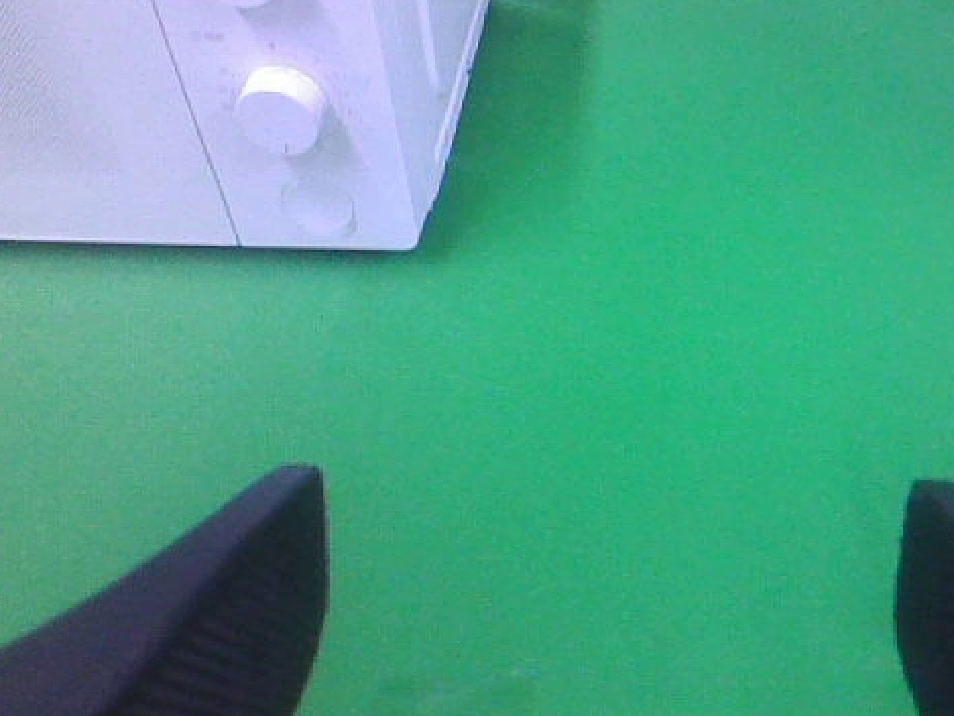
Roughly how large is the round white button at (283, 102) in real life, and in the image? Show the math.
Real span ≈ 3.6 cm
Edges: (266, 147), (296, 71)
Apparent span = √((296 − 266)² + (147 − 71)²) = 82 px
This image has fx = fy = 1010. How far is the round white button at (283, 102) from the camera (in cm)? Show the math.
Distance from the camera = focal length × real span ÷ apparent span = 1010 × 3.6 ÷ 82 = 44.3 cm
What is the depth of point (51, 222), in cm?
49.8
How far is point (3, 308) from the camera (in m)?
0.504
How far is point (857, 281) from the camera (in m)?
0.517
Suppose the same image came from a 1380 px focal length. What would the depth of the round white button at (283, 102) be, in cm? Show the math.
Distance from the camera = focal length × real span ÷ apparent span = 1380 × 3.6 ÷ 82 = 60.6 cm
